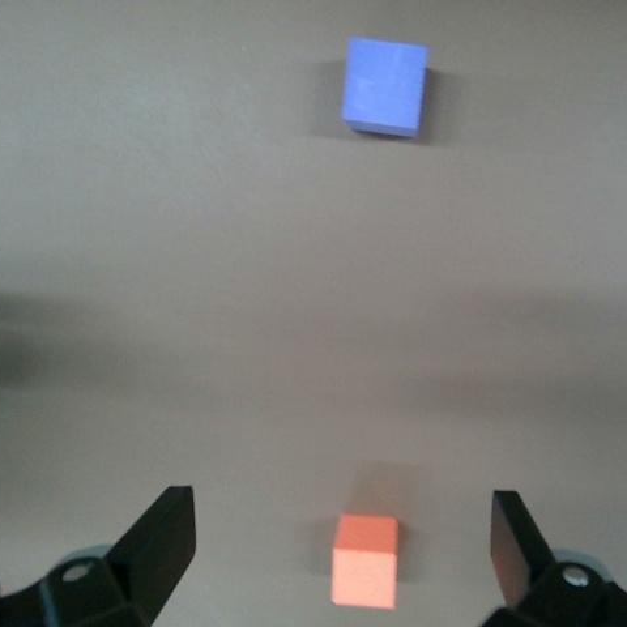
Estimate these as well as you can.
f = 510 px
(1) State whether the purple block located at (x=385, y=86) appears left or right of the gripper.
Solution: right
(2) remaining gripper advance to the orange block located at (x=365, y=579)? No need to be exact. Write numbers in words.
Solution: thirty-one centimetres
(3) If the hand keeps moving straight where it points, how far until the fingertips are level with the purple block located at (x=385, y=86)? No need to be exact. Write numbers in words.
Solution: twenty-five centimetres
